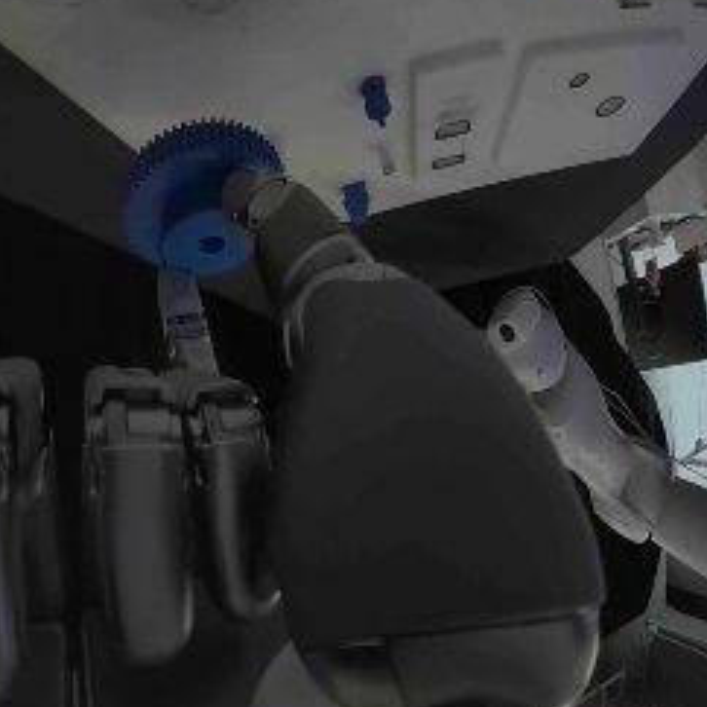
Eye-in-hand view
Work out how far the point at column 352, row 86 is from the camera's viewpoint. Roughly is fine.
Approximately 8 in.

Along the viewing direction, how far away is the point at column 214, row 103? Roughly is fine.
I'd say 7 in.

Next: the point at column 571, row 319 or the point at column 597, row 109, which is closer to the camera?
The closer one is the point at column 597, row 109.

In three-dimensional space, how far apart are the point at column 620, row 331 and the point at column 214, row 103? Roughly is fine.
Just about 74 in.

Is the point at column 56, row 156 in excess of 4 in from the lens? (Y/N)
Y

